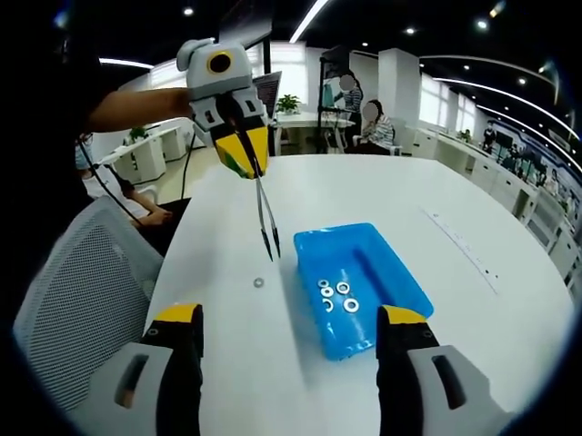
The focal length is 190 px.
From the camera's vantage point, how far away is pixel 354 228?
273 mm

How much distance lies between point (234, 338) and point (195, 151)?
4862 millimetres

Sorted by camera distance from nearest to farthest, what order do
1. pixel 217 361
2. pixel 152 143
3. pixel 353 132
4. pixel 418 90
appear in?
1. pixel 217 361
2. pixel 353 132
3. pixel 152 143
4. pixel 418 90

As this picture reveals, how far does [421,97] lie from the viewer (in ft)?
10.212

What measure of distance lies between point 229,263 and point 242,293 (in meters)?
0.062

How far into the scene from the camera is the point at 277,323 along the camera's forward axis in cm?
20.3

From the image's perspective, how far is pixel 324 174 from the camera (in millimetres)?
566

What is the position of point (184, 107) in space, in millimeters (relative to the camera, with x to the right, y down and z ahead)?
(-169, -177, 224)

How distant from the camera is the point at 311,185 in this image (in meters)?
0.503

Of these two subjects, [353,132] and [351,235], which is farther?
[353,132]

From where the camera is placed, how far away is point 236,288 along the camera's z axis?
0.799 feet

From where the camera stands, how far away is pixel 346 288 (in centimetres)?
24.1

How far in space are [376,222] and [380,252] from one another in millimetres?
138

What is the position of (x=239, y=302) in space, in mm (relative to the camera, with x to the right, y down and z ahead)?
(-69, 105, 225)

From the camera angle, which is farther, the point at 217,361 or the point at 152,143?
the point at 152,143

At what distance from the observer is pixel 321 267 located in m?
0.273

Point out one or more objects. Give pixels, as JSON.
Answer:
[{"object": "tweezers", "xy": [275, 236]}]

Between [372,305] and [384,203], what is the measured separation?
288 millimetres
